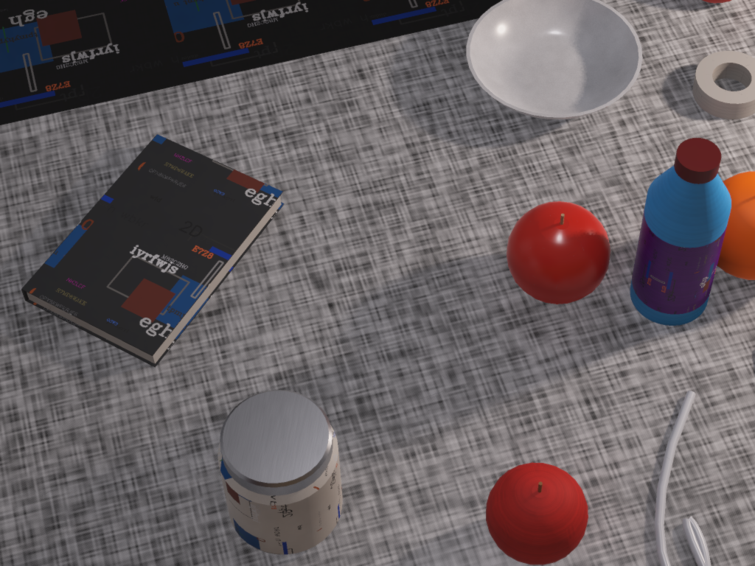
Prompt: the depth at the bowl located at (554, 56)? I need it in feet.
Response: around 4.4 ft

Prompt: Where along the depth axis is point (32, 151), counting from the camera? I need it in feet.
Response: around 4.3 ft

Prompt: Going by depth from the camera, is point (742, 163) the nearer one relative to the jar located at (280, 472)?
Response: no

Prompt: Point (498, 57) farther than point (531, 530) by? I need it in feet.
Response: around 1.0 ft

